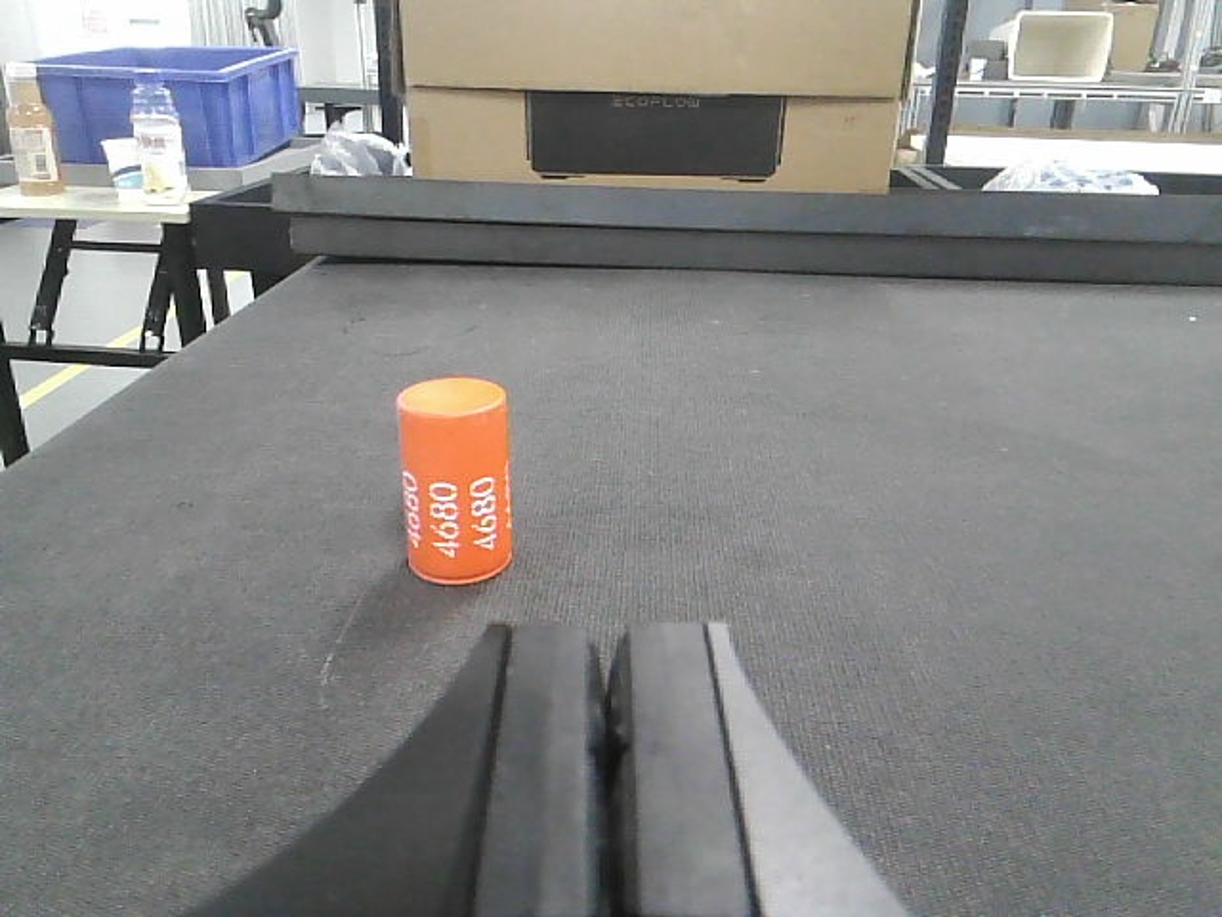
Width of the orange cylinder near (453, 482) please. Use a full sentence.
Side to side, the width of the orange cylinder near (453, 482) is about 4.5cm.

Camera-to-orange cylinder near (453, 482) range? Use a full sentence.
The z-distance from the camera to the orange cylinder near (453, 482) is 38.4cm.

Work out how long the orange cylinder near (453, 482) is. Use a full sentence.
Judging from the image, the orange cylinder near (453, 482) is about 8.9cm long.

